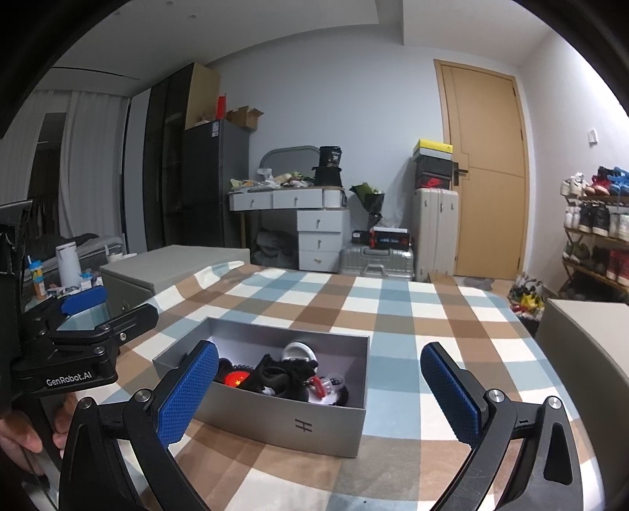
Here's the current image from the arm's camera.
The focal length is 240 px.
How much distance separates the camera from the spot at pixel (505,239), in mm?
Roughly 1759 mm from the viewpoint.
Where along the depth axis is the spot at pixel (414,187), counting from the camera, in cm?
The spot at pixel (414,187) sits about 189.7 cm away.
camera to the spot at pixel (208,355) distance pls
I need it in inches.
Looks like 3.7 in.
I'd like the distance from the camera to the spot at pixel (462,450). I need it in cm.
It's roughly 13.7 cm from the lens.
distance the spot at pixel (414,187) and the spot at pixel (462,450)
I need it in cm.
About 208.6 cm apart.
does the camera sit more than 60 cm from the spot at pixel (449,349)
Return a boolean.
False
